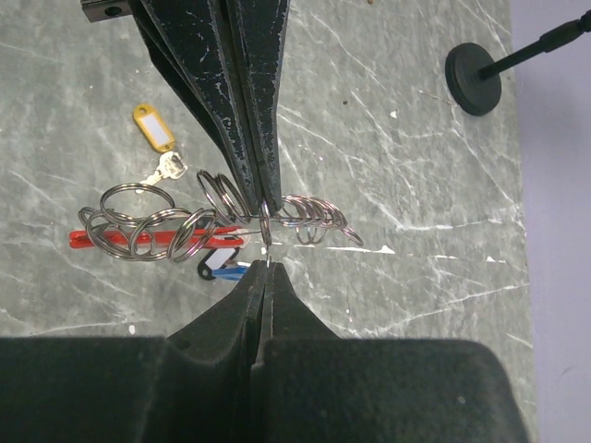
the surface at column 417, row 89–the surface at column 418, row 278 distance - 10.1 inches.
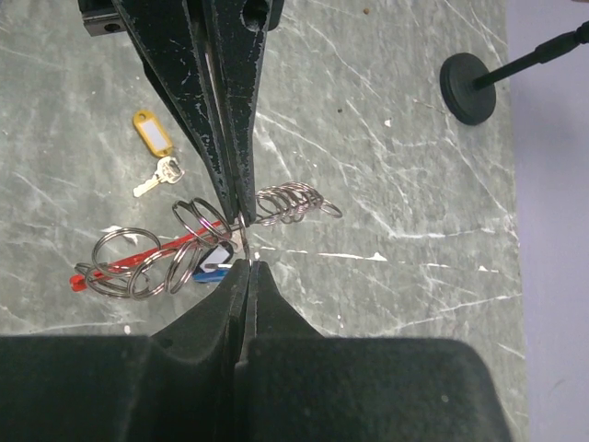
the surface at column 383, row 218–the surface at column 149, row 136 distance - 11.6 inches.
